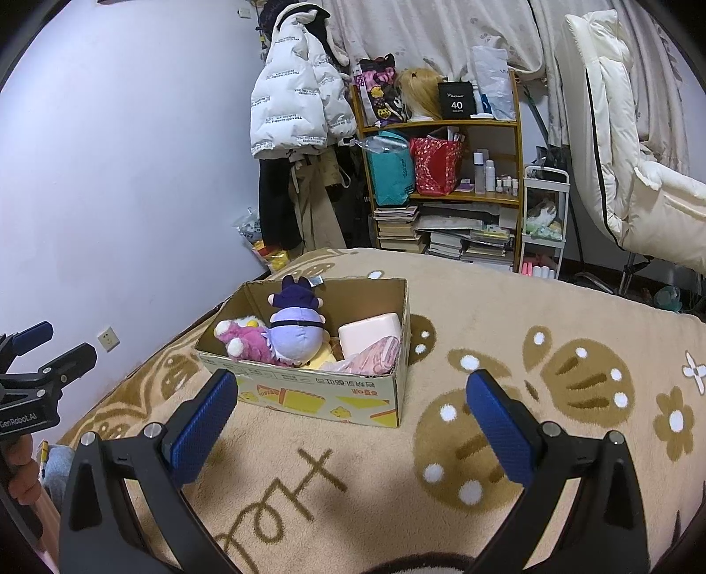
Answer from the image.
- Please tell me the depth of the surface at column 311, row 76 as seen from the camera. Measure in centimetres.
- 81 cm or so.
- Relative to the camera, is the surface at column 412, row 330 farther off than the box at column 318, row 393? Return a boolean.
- true
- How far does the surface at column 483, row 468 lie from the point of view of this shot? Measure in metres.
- Approximately 0.22 m.
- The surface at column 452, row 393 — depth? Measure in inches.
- 12 in, roughly.
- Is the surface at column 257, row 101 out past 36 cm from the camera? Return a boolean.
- true
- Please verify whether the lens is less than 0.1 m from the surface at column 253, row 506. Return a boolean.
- false
